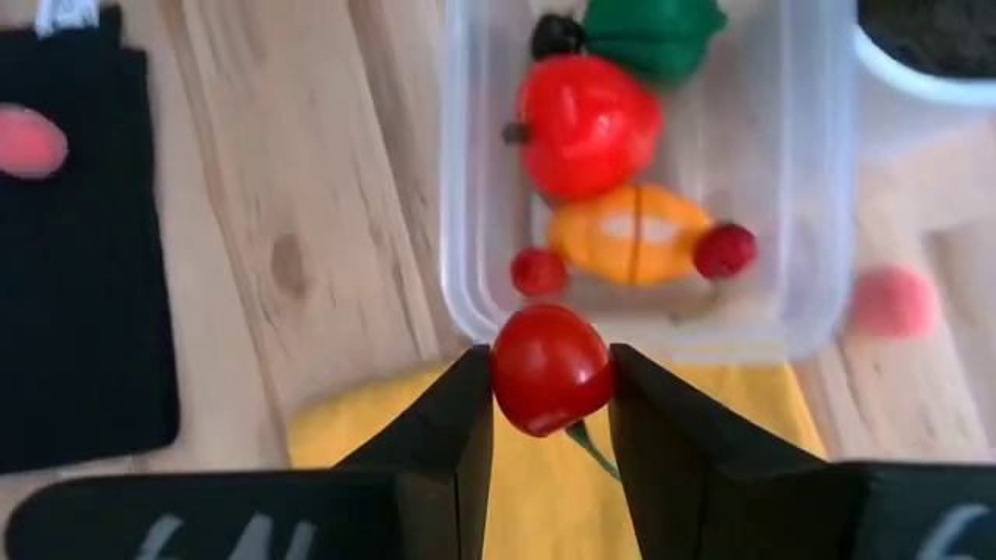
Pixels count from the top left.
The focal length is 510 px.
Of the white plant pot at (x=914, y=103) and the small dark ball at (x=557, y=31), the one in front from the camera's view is the white plant pot.
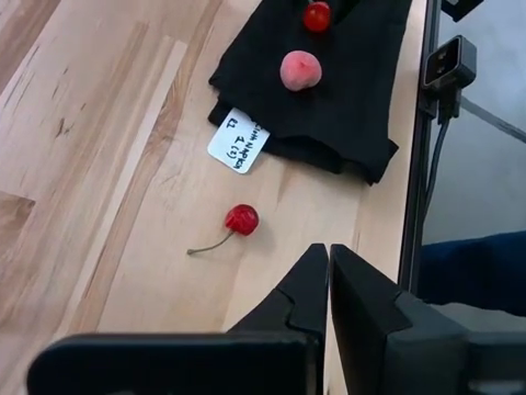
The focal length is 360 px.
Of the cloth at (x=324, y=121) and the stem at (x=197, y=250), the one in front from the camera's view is the stem.
